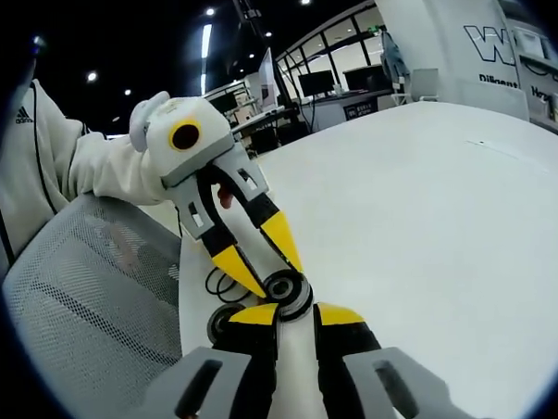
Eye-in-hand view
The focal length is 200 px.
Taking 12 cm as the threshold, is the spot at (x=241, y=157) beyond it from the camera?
Yes.

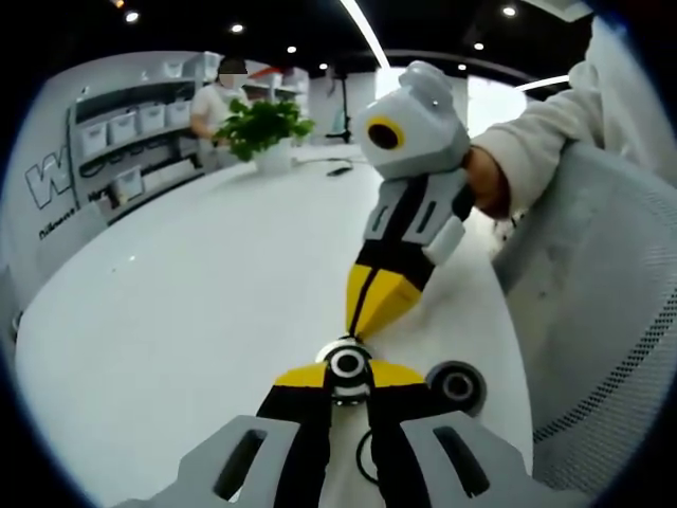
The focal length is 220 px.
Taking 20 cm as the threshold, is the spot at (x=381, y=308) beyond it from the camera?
No.

